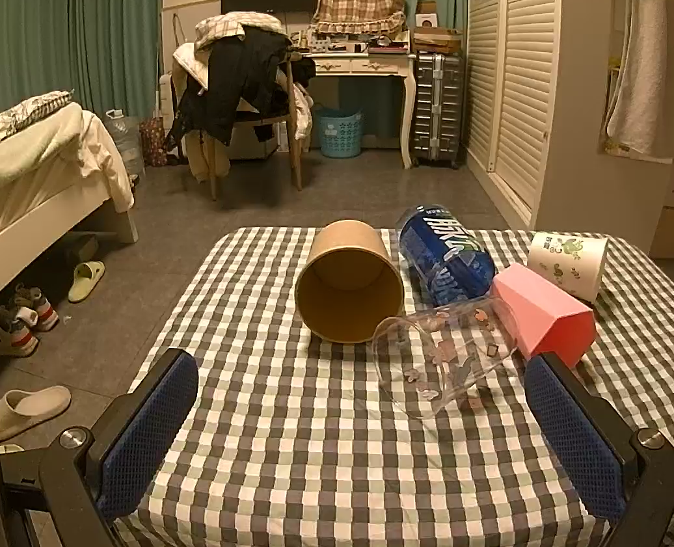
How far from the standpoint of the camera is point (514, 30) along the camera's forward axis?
151.3cm

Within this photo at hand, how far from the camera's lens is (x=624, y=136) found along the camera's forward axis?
1.102m

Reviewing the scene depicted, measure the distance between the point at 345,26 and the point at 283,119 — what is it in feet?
2.933

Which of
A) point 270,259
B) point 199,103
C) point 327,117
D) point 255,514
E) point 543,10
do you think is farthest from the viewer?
point 327,117

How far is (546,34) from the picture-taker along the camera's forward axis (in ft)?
3.853

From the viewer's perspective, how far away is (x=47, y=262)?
1.464m

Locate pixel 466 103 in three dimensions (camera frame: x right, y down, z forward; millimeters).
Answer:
(887, -1169, 2482)

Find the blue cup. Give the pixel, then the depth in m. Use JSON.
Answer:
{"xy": [442, 260], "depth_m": 0.344}

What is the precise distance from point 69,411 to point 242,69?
138.5 centimetres

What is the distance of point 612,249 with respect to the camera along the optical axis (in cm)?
46.3

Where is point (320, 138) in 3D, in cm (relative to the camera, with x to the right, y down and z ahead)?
(-11.9, -91.3, 260.6)

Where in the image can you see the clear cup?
[442, 360]

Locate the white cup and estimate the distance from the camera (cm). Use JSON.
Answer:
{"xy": [568, 265], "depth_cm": 35.6}

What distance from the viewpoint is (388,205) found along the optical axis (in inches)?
76.19

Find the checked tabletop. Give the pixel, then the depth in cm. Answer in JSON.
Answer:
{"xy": [309, 479], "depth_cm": 22.7}

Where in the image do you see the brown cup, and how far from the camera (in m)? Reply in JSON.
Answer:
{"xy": [350, 280], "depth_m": 0.392}

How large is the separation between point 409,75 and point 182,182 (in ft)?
4.986

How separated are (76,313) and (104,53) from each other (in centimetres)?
273.5

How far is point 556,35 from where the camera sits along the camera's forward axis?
100.3 centimetres

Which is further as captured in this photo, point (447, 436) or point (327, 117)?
point (327, 117)

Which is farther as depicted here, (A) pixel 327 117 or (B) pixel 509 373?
(A) pixel 327 117

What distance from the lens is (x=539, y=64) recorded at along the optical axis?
1.276 meters

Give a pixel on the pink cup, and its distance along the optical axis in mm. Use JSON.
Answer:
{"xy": [544, 319], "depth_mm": 272}
